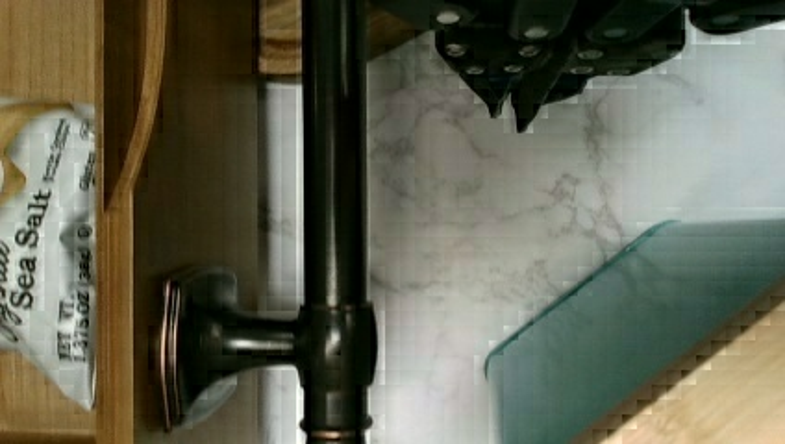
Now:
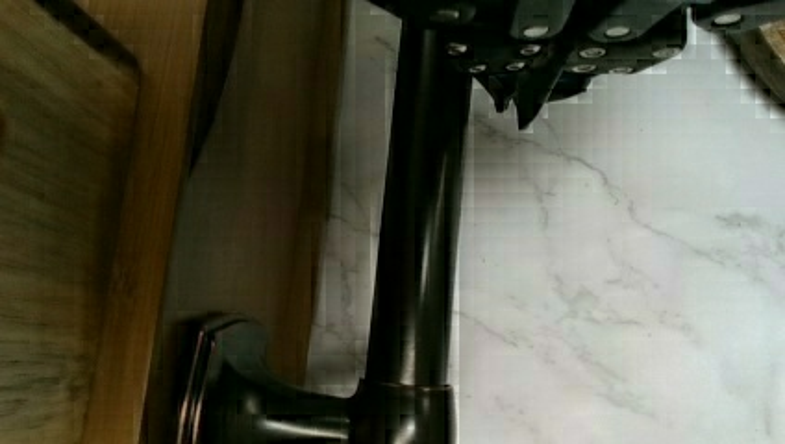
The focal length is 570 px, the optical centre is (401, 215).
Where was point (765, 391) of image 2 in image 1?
hidden
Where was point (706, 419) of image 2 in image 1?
hidden
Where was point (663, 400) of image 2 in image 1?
hidden
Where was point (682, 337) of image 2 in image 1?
hidden
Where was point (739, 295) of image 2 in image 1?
hidden
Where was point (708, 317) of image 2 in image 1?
hidden
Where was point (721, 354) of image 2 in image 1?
hidden
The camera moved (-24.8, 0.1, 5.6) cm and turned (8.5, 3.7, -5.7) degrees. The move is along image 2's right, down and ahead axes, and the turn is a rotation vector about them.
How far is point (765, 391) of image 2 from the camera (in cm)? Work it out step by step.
In image 1: hidden, so can't triangulate
Depth by eye ≈ 21.1 cm
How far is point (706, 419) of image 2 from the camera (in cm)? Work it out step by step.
In image 1: hidden, so can't triangulate
Depth by eye ≈ 21.1 cm
